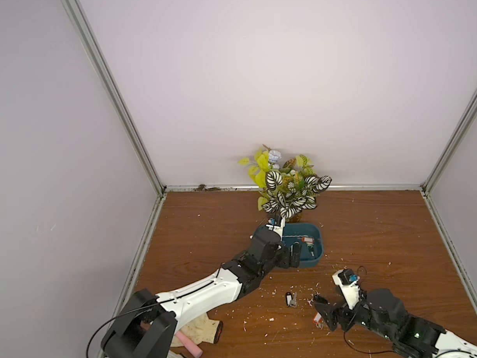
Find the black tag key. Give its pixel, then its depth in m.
(290, 299), 0.914 m
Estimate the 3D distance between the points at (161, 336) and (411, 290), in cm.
82.0
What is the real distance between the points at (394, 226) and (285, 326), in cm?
57.9
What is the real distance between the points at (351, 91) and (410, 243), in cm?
59.9
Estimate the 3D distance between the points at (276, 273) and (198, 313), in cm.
46.9
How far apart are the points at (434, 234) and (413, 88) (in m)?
0.55
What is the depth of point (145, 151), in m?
1.13
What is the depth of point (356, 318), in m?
0.67
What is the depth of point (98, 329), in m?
0.44
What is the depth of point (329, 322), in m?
0.70
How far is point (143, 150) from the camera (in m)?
1.10
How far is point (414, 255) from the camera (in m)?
1.03
